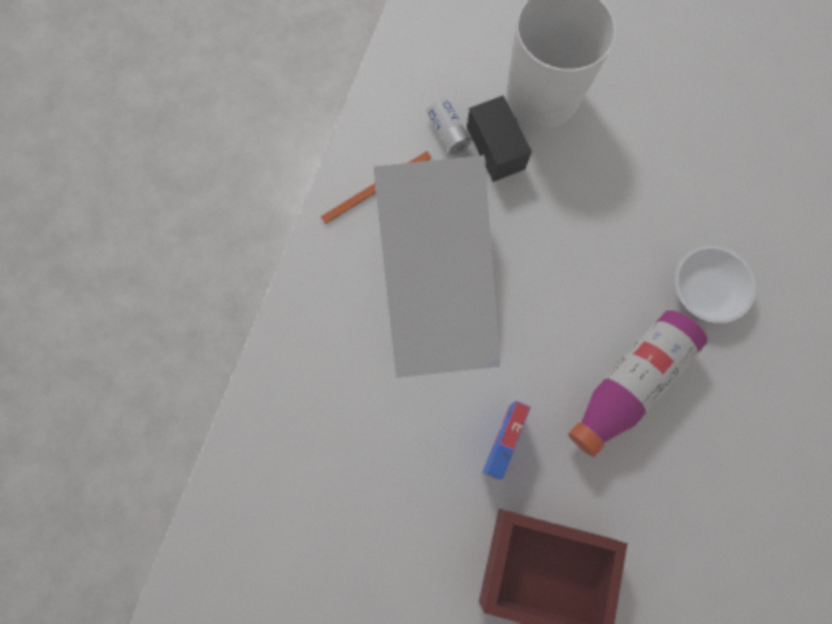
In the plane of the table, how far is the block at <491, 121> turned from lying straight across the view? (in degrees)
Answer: 67 deg
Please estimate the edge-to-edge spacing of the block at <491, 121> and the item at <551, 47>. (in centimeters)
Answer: 1 cm
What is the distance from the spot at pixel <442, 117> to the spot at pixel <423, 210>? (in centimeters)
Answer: 12 cm
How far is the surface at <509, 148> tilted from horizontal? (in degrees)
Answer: 1 deg
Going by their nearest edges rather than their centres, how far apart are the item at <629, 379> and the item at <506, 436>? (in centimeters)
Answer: 4 cm
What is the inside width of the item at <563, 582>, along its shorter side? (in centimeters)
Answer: 6 cm
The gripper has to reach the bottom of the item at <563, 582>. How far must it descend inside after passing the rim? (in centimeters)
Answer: 4 cm
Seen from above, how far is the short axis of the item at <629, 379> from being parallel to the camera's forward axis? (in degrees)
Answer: 46 deg
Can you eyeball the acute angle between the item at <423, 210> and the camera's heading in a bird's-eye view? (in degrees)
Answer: 7 deg
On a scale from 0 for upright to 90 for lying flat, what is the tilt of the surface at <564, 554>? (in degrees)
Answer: 90 deg
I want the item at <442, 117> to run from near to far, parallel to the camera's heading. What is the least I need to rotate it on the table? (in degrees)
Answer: 27 deg
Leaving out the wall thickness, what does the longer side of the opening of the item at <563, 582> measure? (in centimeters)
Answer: 8 cm
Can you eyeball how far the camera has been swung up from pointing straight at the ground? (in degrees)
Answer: 14 deg
